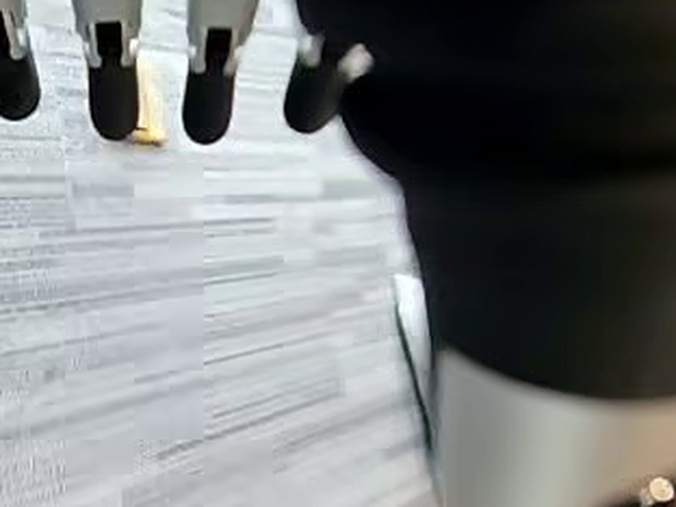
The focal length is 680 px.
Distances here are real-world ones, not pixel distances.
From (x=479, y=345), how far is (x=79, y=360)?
687 mm

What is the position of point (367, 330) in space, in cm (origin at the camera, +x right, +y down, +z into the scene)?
(4.1, 12.2, 110.8)

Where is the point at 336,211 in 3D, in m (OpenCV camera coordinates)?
(-0.006, -0.066, 1.078)

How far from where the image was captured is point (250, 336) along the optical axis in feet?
2.918

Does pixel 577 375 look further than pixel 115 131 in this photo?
No

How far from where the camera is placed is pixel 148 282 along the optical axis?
764mm

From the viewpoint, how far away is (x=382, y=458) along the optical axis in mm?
1103

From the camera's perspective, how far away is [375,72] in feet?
0.218

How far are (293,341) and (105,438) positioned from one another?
0.323 metres

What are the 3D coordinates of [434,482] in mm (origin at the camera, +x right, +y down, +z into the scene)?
(155, 388, 1214)

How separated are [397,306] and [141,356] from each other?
54.6cm

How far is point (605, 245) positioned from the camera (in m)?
0.057

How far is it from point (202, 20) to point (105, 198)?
0.621m

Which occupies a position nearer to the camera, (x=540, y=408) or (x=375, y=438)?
(x=540, y=408)

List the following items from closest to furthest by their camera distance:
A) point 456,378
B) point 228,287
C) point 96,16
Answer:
point 456,378
point 96,16
point 228,287

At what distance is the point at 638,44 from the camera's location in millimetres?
51

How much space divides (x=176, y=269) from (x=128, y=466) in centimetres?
23.1

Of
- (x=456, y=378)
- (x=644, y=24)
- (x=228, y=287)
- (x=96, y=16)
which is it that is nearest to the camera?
(x=644, y=24)

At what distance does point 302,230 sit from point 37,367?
45.6cm

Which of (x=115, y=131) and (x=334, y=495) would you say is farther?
(x=334, y=495)

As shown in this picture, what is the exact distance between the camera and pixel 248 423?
86.9 cm

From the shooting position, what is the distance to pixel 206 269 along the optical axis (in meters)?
0.840

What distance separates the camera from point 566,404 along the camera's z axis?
0.063 metres
